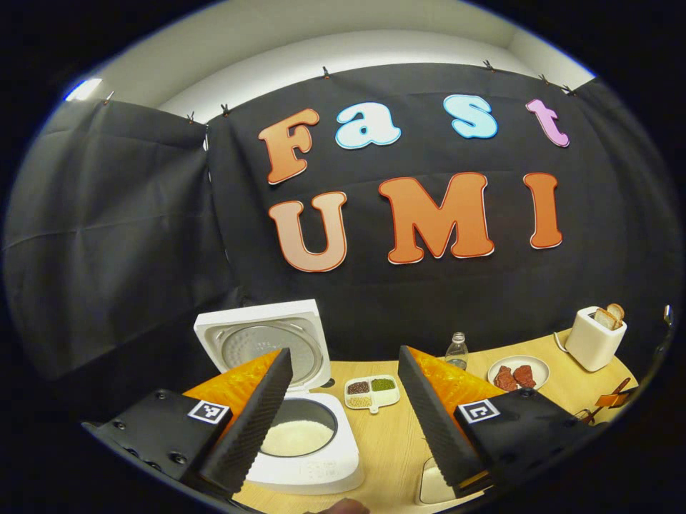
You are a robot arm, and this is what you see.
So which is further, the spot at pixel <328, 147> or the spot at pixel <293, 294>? The spot at pixel <293, 294>.
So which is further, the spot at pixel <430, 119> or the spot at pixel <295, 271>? The spot at pixel <295, 271>.
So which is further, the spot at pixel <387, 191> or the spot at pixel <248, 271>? The spot at pixel <248, 271>.
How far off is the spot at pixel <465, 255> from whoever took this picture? About 65.9 cm.
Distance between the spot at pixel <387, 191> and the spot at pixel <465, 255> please About 34.7 cm.
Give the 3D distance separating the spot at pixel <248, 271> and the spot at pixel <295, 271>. About 26.4 cm.
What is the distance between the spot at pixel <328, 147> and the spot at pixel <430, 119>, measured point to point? About 40.0 cm.
